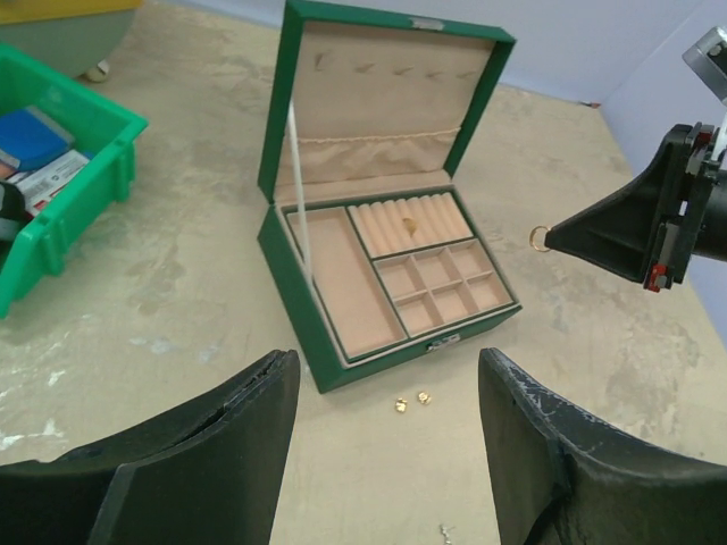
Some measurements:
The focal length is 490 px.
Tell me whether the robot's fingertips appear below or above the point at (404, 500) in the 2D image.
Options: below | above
above
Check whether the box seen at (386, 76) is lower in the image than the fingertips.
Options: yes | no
no
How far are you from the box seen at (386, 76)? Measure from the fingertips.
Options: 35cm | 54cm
35cm
